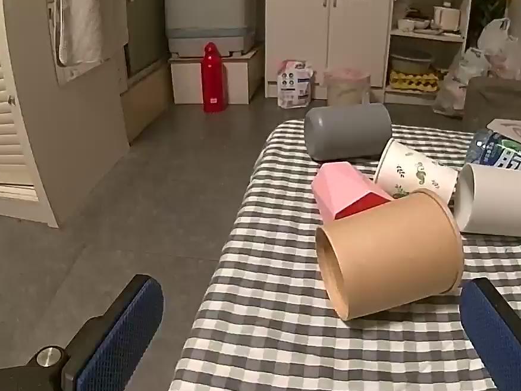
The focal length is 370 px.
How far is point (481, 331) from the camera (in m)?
0.091
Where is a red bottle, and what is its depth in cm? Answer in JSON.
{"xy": [212, 68], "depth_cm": 185.4}
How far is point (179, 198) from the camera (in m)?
1.253
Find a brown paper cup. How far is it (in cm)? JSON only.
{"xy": [398, 253], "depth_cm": 23.2}
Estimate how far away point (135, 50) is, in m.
1.611
